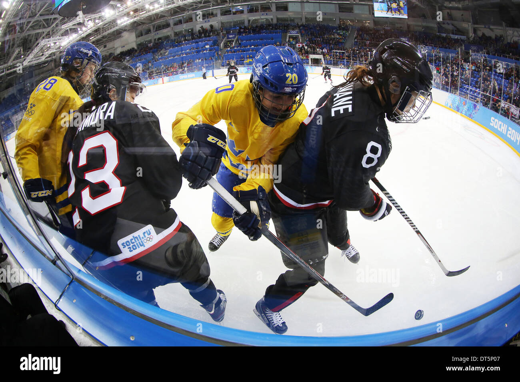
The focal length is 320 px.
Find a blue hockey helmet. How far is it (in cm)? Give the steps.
Location: (278, 82)
Edges: (277, 121), (278, 47)
Size in pixels = √((278 - 277)² + (121 - 47)²) = 74 px
Actual size ≈ 30.7 cm
Depth = focal length · actual size / size in pixels = 320 · 30.7 / 74 = 132.8 cm
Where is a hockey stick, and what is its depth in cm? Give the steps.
Location: (296, 257)
Edges: (207, 182), (373, 312)
Size in pixels = √((373 - 207)² + (312 - 182)²) = 211 px
Actual size ≈ 104.9 cm
Depth = focal length · actual size / size in pixels = 320 · 104.9 / 211 = 159.1 cm
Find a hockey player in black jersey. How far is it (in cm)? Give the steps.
Location: (341, 165)
Edges: (263, 319), (404, 40)
Size in pixels = √((404 - 263)² + (319 - 40)²) = 313 px
Actual size ≈ 132.9 cm
Depth = focal length · actual size / size in pixels = 320 · 132.9 / 313 = 135.9 cm
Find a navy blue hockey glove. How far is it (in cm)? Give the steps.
Location: (202, 154)
Edges: (192, 188), (211, 124)
Size in pixels = √((211 - 192)² + (188 - 124)²) = 67 px
Actual size ≈ 24.8 cm
Depth = focal length · actual size / size in pixels = 320 · 24.8 / 67 = 118.4 cm
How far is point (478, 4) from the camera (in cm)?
140.1
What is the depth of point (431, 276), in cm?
179.1
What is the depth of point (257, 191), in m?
1.539
